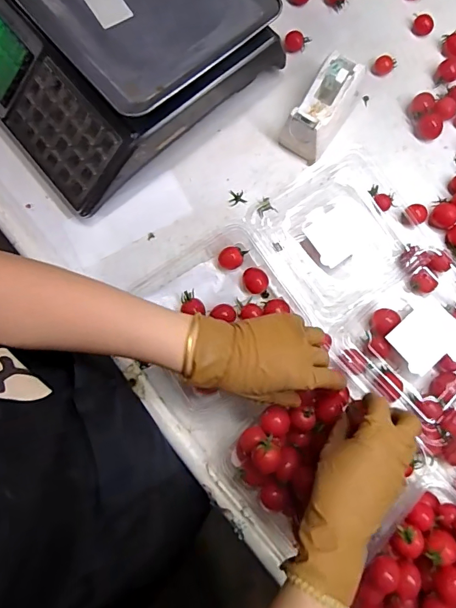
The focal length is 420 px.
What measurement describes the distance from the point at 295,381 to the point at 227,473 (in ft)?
0.563

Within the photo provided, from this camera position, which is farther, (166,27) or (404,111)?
(404,111)

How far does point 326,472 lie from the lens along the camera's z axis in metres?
0.382

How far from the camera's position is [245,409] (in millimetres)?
515

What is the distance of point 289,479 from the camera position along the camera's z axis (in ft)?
1.502

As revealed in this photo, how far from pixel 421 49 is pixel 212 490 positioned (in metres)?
0.654

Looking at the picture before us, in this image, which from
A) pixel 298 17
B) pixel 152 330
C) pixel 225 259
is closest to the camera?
pixel 152 330

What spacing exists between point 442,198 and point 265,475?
41.1 cm

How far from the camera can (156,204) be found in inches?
22.18

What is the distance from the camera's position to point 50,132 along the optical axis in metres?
0.527

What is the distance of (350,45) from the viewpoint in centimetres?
56.3

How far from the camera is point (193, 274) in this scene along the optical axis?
1.771 feet

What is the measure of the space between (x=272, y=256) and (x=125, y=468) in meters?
0.284

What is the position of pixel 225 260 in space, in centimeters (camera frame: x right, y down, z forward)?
(0.0, -5.7, 52.3)

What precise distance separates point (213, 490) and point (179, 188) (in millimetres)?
368

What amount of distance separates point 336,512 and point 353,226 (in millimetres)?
317

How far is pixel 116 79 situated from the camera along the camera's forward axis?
46.4 centimetres

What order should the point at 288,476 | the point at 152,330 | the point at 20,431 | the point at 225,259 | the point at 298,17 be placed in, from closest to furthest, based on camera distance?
the point at 20,431 < the point at 152,330 < the point at 288,476 < the point at 225,259 < the point at 298,17

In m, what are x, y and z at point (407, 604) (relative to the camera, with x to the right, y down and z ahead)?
(0.181, 0.291, 0.442)

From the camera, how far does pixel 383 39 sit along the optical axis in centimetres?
55.9

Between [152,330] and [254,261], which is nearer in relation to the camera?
[152,330]

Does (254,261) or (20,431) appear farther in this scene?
(254,261)

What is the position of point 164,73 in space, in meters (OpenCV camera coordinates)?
(-0.072, -0.267, 0.460)
